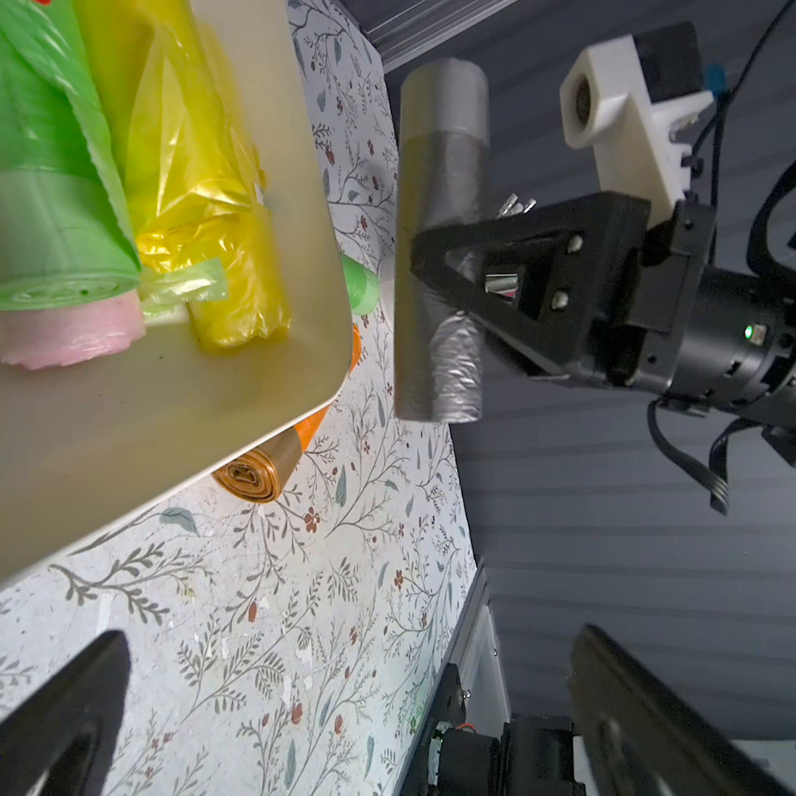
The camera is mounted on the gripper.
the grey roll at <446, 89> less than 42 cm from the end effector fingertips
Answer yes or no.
yes
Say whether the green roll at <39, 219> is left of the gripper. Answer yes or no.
yes
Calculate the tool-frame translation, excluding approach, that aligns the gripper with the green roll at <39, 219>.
left by 3.0 in; up by 2.9 in
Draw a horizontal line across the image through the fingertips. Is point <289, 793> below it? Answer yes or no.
yes
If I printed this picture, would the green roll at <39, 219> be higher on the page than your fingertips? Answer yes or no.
yes
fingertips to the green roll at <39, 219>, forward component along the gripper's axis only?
about 2.2 in
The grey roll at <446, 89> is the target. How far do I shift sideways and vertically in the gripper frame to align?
right by 1.6 in; up by 4.4 in
